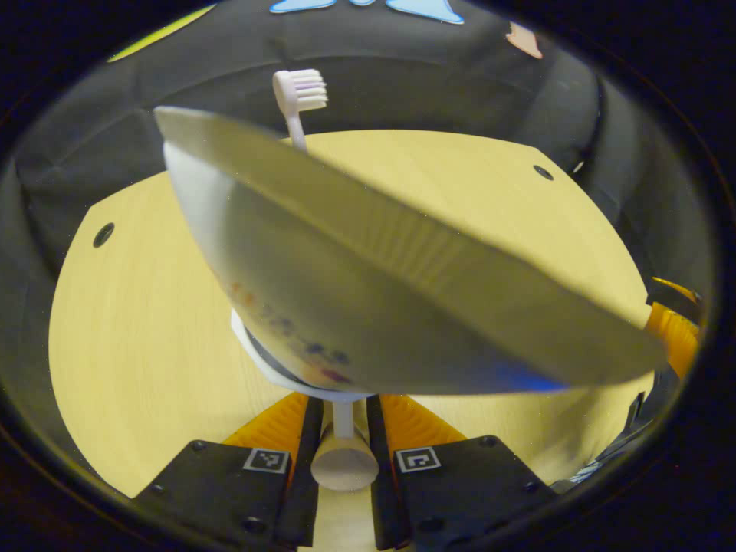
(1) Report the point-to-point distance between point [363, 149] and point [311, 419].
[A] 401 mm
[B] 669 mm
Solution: [A]
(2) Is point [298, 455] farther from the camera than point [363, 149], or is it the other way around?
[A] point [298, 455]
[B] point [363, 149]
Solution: [B]
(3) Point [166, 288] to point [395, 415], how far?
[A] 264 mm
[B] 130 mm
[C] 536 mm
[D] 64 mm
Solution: [A]
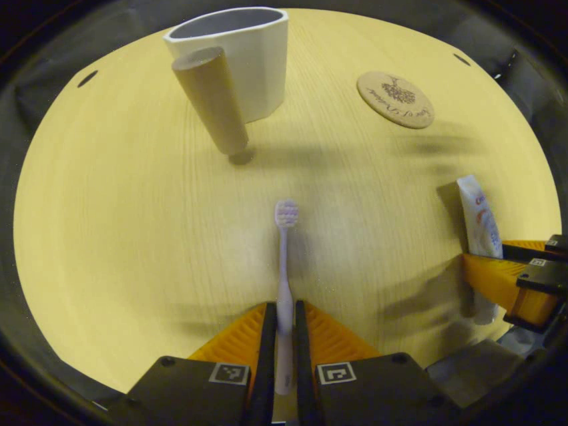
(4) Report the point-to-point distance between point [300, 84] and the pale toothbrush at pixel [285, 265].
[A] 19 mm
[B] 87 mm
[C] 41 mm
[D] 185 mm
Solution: [D]
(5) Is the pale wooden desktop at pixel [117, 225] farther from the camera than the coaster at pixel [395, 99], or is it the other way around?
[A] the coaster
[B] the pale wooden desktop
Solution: [A]
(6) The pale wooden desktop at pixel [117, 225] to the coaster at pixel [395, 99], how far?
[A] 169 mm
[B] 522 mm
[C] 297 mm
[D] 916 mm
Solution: [C]
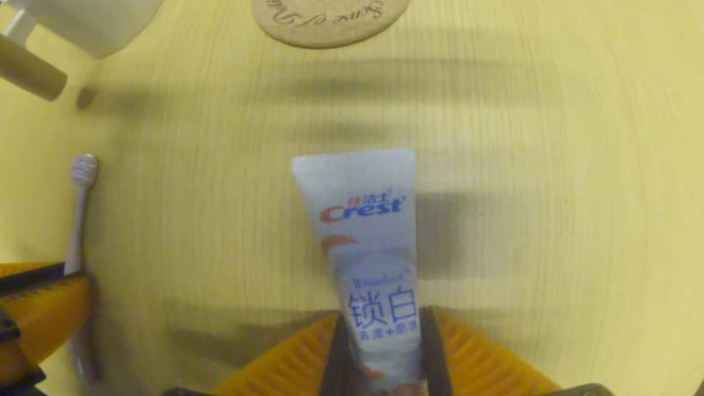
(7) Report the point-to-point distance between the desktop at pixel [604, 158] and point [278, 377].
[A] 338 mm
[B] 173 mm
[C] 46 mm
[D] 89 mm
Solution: [B]
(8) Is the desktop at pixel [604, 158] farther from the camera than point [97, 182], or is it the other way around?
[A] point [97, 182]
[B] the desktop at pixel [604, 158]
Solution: [A]
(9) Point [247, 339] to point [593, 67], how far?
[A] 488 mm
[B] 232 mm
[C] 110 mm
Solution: [B]
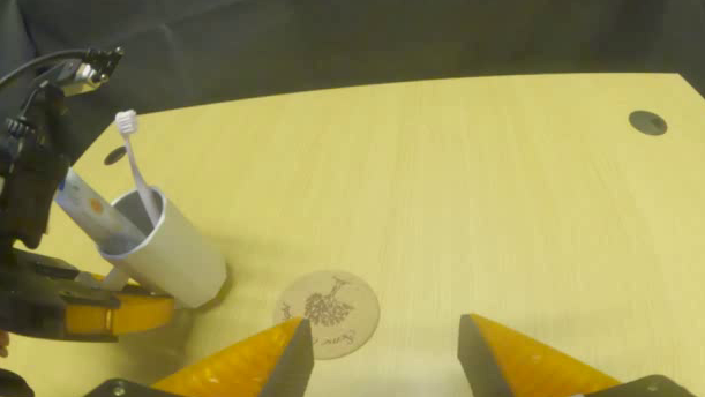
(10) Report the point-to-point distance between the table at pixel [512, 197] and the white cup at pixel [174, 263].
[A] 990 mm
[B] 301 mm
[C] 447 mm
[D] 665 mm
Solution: [B]
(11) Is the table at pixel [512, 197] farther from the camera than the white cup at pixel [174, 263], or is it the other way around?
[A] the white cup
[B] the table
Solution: [B]
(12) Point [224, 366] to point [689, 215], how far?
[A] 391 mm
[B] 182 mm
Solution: [A]
